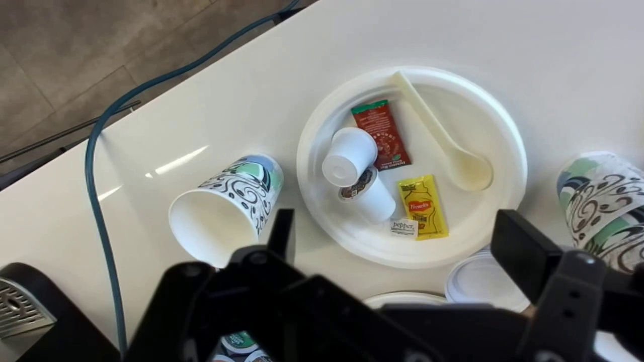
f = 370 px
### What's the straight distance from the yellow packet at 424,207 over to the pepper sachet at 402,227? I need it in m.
About 0.036 m.

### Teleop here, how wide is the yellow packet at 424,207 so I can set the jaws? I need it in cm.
Probably around 3.7 cm.

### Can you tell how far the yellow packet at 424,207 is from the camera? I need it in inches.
Estimated at 15.8 in.

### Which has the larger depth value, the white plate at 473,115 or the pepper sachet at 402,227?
Farther: the pepper sachet

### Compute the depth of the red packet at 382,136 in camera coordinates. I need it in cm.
Approximately 37.0 cm.

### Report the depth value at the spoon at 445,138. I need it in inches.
The spoon at 445,138 sits about 14.0 in away.

